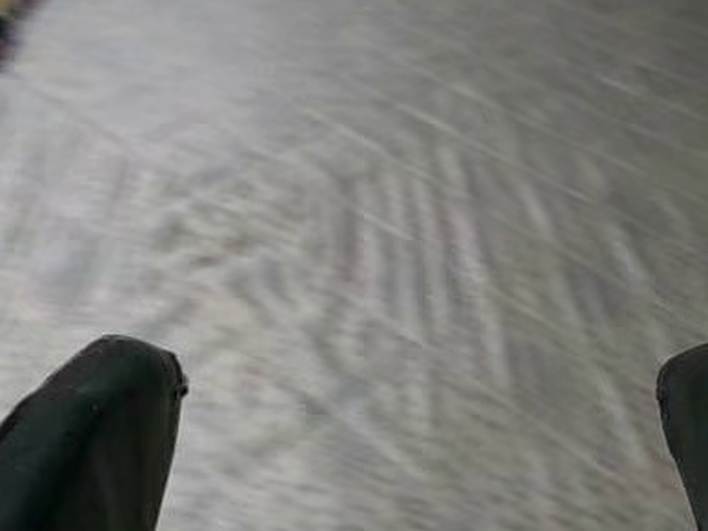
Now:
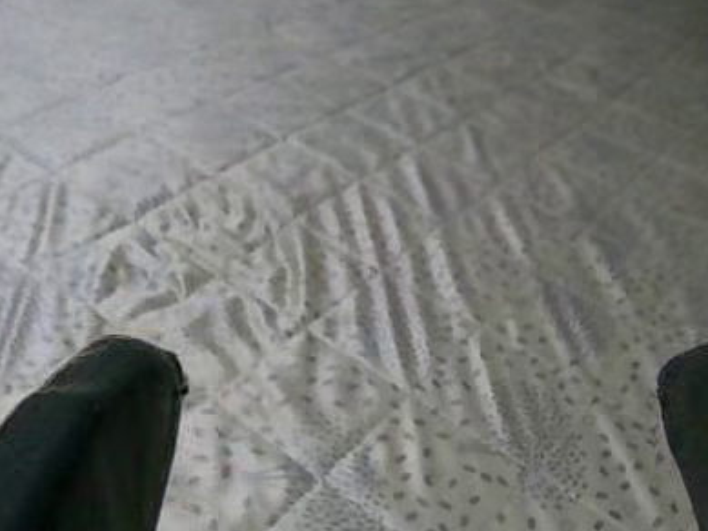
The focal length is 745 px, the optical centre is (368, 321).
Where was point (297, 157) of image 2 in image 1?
[346, 143]
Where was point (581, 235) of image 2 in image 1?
[610, 220]
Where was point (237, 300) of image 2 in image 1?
[278, 263]
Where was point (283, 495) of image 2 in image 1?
[300, 424]
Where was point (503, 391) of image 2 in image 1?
[513, 352]
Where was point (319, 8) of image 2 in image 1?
[382, 12]
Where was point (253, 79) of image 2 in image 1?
[314, 74]
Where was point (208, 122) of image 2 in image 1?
[268, 111]
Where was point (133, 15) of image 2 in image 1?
[211, 17]
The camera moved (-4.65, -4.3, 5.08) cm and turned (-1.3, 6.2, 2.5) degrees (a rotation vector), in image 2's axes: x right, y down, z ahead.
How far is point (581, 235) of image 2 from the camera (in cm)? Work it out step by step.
Match in image 1: (610, 220)
Lens distortion: small
Corrected for the turn = (610, 220) rotated by (1.3, -6.2, -2.5) degrees = (519, 197)
Shift in x = 519 - 581 = -62 px
Pixels from centre = 519 - 368 = 151 px
Depth = (focal length * move right - pixels from centre * move ahead) / shift = (745 * (-4.65) - 151 * 5.08) / (-62) = (-3464.25 - 767.08) / (-62) = -4231.33 / (-62) = 68.2 cm
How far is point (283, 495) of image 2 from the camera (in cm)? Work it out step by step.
Match in image 1: (300, 424)
Lens distortion: small
Corrected for the turn = (300, 424) rotated by (1.3, -6.2, -2.5) degrees = (222, 413)
Shift in y = 413 - 495 = -82 px
Pixels from centre = 413 - 321 = 92 px
Depth = (focal length * move down - pixels from centre * move ahead) / shift = (745 * (-4.3) - 92 * 5.08) / (-82) = (-3203.5 - 467.36) / (-82) = -3670.86 / (-82) = 44.8 cm
